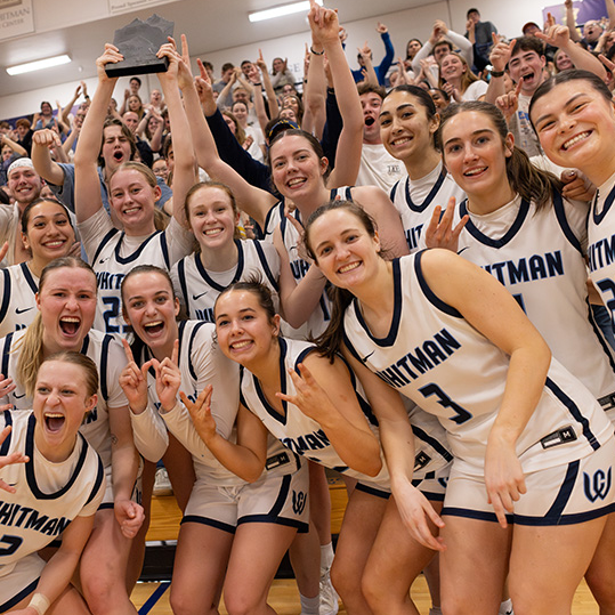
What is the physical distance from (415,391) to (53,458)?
4.44 feet

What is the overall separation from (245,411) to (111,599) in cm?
86

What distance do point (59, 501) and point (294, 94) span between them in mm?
5558

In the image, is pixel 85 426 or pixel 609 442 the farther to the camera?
pixel 85 426

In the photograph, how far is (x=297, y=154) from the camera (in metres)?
2.88

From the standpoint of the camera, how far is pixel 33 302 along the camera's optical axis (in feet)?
9.69

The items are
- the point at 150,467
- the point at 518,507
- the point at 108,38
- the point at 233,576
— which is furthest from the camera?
the point at 108,38

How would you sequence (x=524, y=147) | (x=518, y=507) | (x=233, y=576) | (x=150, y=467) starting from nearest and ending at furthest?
(x=518, y=507) → (x=233, y=576) → (x=150, y=467) → (x=524, y=147)

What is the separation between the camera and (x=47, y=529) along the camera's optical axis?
2381 millimetres

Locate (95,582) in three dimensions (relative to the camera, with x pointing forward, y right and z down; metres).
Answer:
(2.40, -0.80, 1.03)

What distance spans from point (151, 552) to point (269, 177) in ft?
7.60

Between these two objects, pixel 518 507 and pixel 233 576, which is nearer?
pixel 518 507

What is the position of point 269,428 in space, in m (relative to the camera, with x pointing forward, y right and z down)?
(2.52, -0.15, 0.48)

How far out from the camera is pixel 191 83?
321 cm

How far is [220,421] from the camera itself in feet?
8.70

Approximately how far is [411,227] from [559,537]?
1323mm

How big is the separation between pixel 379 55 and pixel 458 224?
31.9 feet

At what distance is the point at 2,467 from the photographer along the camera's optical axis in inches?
86.1

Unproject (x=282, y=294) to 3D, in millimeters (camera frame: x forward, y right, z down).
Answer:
(2928, -115, -57)

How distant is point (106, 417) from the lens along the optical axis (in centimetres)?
273

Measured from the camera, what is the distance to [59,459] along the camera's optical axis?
7.80 ft

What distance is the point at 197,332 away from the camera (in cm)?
271

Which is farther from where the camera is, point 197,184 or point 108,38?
point 108,38
